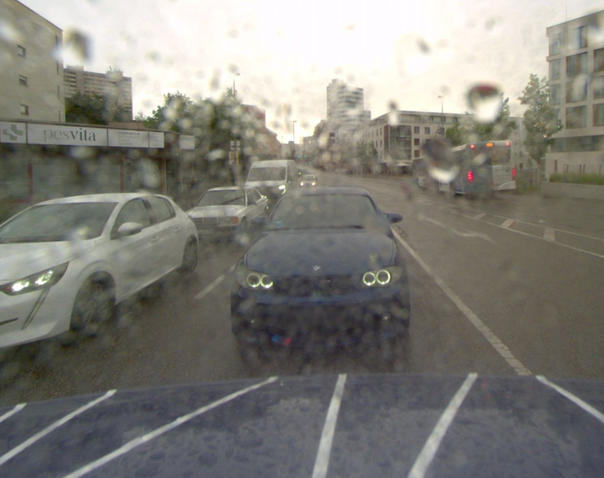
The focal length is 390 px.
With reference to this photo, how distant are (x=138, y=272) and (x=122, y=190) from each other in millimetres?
17271

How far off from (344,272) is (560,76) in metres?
55.7

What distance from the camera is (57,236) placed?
18.7ft

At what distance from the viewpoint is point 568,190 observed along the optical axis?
62.2 feet

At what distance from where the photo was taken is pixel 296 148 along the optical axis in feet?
211

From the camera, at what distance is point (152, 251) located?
5.63m

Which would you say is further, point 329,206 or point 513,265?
point 513,265

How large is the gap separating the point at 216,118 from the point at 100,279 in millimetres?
42368

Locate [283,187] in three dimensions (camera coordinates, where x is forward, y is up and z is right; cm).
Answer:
(1743, 233, -74)

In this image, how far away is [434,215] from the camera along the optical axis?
1424 cm

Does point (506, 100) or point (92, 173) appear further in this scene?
point (506, 100)

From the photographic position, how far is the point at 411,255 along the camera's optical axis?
7931mm

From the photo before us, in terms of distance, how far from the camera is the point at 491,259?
7.13 meters

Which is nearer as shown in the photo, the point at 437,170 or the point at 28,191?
the point at 28,191

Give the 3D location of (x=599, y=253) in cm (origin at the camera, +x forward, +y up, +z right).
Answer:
(722, -31, 596)

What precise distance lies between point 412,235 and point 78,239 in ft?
25.1

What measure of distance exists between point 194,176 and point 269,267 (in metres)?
33.7

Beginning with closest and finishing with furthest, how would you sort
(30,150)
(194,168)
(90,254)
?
(90,254) < (30,150) < (194,168)

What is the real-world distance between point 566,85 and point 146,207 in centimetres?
5521

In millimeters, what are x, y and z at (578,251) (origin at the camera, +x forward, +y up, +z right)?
(7356, -282, 5616)

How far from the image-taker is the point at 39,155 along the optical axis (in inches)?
700

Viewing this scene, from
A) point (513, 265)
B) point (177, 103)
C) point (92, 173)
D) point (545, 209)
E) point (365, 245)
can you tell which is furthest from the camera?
point (177, 103)

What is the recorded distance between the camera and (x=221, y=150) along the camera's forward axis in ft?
137
